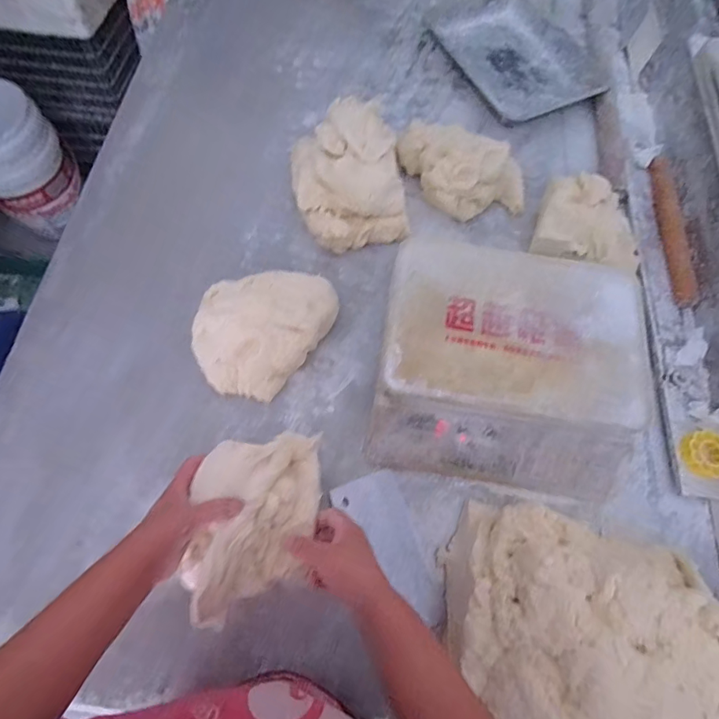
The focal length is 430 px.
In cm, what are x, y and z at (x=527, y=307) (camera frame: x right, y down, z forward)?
(22.5, -7.0, 57.7)

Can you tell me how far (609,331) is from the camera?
1.892ft

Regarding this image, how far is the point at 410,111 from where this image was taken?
85.1cm

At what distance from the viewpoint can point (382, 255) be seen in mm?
709

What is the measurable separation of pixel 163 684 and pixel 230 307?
455 millimetres

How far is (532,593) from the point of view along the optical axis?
1.408 ft

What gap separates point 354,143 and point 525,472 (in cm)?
53.1

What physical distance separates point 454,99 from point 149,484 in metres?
0.89

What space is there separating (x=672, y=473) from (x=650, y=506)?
5.5cm

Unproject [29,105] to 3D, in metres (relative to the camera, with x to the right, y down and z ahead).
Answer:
(-1.045, -0.806, 1.363)

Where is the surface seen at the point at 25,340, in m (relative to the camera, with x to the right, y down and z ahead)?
(-0.489, -0.028, 0.630)

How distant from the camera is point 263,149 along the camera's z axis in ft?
2.60

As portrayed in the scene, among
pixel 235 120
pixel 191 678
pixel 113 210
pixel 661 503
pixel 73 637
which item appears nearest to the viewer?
pixel 73 637

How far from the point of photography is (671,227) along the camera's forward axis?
749 mm

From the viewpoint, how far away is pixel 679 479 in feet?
1.93

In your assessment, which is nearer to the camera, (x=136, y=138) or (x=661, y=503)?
(x=661, y=503)

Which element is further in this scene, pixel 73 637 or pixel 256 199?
pixel 256 199

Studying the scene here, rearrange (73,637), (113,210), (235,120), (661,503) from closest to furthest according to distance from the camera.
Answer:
(73,637) → (661,503) → (113,210) → (235,120)

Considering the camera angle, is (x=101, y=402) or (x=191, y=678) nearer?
(x=191, y=678)

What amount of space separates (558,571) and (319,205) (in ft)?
1.91

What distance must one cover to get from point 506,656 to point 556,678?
0.04 metres

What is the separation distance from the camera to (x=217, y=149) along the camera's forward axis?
774mm

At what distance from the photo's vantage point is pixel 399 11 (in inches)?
37.19
